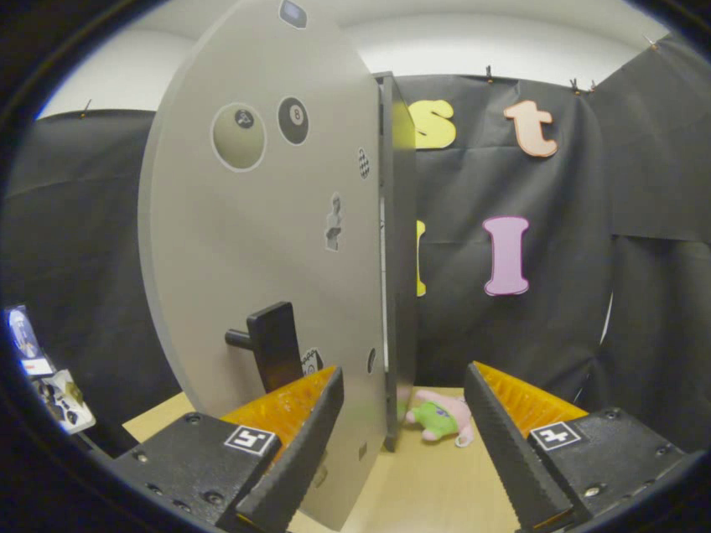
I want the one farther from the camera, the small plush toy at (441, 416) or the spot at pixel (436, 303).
the spot at pixel (436, 303)
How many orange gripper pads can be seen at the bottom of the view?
Two
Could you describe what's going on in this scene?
A gripper with two dark jaws and orange pads faces a grey cabinet-like object whose sticker-covered door has a black handle. A pink and green soft toy lies on the wooden surface beside it. Black cloth hangs behind, decorated with large colourful letter cutouts.
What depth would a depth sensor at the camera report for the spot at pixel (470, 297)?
898 mm
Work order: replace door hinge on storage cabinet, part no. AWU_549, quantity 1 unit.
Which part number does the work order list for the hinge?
AWU_549
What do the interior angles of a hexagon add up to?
The interior angles of a hexagon add up to 720 degrees.
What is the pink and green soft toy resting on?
The soft toy is resting on the light wooden tabletop.
